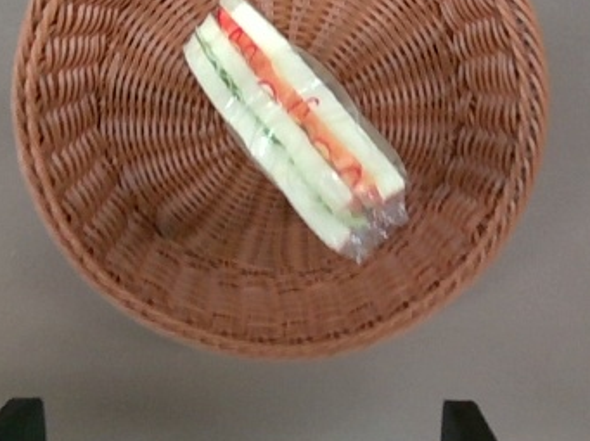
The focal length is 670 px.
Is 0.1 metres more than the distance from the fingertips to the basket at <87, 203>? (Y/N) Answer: N
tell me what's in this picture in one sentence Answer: a plastic-wrapped sandwich is lying in a round brown woven basket on a plain grey surface, with two dark gripper tips showing at the bottom edge.
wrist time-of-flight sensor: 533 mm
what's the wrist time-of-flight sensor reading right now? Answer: it reads 533 mm
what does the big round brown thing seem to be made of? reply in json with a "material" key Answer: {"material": "wicker"}
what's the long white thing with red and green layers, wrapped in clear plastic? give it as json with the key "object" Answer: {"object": "sandwich"}
